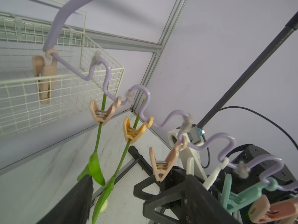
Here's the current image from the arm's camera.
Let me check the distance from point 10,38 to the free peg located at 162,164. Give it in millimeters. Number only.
310
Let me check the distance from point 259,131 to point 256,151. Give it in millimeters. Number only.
428
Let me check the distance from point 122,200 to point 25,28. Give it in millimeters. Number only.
505
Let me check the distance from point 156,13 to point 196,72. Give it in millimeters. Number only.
291
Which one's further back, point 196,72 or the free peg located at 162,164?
point 196,72
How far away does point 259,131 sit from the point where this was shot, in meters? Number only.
0.546
